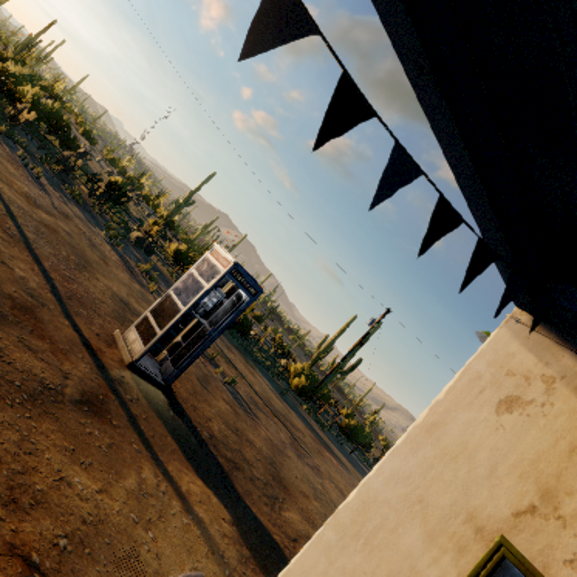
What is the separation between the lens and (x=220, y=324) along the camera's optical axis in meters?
9.76

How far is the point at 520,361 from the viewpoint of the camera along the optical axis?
159 inches

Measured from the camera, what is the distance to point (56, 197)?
54.1 ft

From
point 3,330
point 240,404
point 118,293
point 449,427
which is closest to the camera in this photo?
point 449,427

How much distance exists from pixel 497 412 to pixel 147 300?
44.0 feet

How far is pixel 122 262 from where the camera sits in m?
17.5

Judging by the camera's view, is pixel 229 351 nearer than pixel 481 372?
No

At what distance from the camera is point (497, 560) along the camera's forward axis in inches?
135

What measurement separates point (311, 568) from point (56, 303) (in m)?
6.48

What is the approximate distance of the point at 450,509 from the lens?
373 cm

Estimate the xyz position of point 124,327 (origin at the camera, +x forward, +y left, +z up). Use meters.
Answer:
(11.15, 3.64, -0.79)

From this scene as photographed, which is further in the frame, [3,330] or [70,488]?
[3,330]

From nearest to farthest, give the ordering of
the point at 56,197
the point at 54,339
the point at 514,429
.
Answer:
the point at 514,429, the point at 54,339, the point at 56,197

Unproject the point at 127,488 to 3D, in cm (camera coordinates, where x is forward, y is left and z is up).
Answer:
(585, 181, -218)

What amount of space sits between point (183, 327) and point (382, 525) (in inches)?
272

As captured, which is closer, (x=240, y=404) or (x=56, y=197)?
(x=240, y=404)

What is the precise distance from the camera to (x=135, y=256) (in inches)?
854

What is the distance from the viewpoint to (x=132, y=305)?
531 inches

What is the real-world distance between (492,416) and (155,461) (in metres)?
4.78

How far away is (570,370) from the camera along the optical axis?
12.5 feet

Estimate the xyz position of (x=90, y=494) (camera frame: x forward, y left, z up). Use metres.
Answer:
(5.09, 1.93, -1.96)

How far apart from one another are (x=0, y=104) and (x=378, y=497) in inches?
868

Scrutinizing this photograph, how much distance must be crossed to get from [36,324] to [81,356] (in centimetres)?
84
